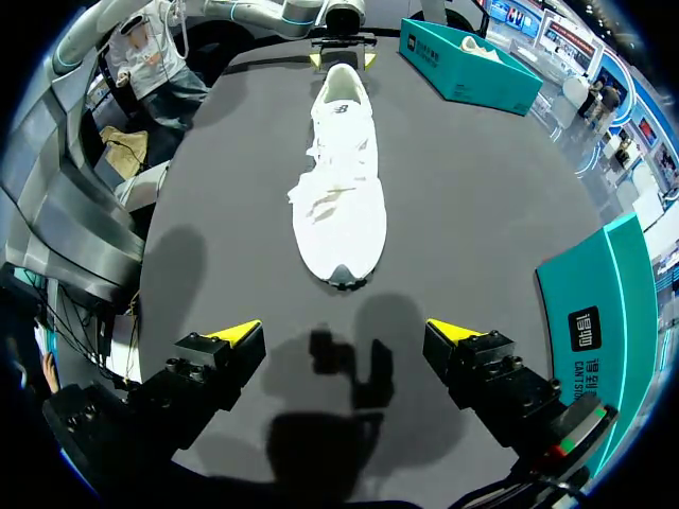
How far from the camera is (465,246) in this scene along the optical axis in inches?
10.34

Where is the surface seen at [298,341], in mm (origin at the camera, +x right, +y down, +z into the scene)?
(-49, 106, 223)

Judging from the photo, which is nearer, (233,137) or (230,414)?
(230,414)

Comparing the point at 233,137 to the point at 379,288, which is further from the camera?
the point at 233,137

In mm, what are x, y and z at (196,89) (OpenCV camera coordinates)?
(-904, -950, 908)

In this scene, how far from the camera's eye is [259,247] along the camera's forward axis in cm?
26.9

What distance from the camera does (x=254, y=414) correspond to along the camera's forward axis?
18.6 cm

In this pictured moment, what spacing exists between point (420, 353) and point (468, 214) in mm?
197

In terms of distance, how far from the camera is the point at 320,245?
21.0cm

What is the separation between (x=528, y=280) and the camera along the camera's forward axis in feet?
0.780

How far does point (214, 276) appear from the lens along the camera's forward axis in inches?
9.98

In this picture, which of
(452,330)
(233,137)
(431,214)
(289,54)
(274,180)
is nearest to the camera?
(452,330)

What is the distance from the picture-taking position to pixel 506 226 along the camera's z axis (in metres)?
0.273

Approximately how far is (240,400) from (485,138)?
1.927ft

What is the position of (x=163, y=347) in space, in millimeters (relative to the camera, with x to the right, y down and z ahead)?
(-249, 143, 211)

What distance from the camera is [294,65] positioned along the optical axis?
49.9 cm

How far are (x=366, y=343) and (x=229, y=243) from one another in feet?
0.693

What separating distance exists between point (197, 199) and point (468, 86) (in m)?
0.596

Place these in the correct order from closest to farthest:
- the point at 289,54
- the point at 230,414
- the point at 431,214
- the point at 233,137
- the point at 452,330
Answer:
the point at 452,330, the point at 230,414, the point at 431,214, the point at 233,137, the point at 289,54

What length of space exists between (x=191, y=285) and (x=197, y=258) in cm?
4.0

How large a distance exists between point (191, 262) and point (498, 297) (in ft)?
1.355

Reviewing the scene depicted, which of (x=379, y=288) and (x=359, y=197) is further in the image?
(x=379, y=288)

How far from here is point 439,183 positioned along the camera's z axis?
0.994 ft
